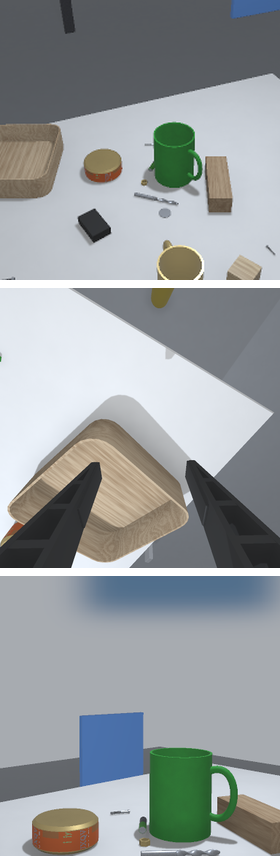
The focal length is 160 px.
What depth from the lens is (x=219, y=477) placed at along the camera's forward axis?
52.15 inches

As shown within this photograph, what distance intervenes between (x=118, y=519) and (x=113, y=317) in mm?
330

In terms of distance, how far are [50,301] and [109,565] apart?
522 mm

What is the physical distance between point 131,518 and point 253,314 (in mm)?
1128

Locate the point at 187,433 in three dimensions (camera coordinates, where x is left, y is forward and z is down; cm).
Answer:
(-6.9, 22.7, 0.8)

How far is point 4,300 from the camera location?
16.4 centimetres

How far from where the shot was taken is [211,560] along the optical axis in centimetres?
190.6

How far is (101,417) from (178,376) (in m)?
0.114

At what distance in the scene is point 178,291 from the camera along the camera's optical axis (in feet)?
2.589

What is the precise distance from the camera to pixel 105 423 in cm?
20.9

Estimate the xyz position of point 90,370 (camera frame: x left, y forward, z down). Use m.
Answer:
(0.059, 0.192, -0.070)

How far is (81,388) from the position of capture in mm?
202

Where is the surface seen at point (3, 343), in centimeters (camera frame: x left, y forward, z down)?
(15.3, 18.2, -9.5)

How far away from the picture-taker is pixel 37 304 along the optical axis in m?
0.165

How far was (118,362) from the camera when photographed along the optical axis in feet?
0.614

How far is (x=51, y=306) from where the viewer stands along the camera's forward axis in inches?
6.51
